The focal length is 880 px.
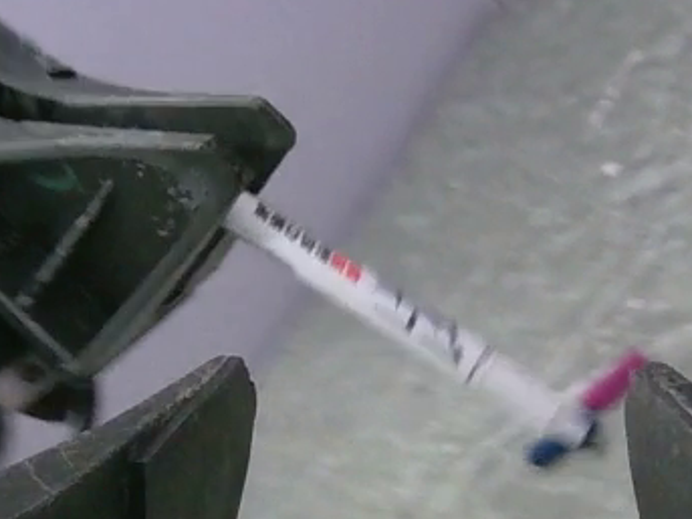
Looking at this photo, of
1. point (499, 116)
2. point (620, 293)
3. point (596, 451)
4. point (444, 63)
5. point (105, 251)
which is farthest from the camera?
point (444, 63)

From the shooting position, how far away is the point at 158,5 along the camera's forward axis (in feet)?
2.638

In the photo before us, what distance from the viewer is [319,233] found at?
0.876m

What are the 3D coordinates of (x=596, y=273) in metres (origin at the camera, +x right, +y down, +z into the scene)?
(0.157, 0.009, 0.534)

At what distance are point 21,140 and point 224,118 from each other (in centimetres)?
5.4

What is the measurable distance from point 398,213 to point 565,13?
247 mm

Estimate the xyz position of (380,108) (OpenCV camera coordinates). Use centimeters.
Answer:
(3.8, -15.5, 91.0)

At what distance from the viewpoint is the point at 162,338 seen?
796 millimetres

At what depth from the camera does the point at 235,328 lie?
2.717ft

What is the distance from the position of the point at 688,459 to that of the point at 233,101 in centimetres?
13.8

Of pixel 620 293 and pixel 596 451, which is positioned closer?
pixel 596 451

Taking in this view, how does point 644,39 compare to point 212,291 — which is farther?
point 212,291

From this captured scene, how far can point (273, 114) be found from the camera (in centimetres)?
20.3

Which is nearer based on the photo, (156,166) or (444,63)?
(156,166)

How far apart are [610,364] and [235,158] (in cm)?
33.1

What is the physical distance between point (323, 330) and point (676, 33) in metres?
0.381

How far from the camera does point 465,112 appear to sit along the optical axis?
0.838 m

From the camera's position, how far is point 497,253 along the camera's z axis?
63.6 cm

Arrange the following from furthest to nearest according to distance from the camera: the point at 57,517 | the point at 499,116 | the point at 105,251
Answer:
the point at 499,116 > the point at 105,251 > the point at 57,517

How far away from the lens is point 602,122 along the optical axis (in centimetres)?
64.0

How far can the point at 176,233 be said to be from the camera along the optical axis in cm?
21.6

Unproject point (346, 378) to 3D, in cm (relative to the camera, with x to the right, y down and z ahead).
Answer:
(0.2, 9.3, 69.0)

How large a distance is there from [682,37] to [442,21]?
1.202 ft
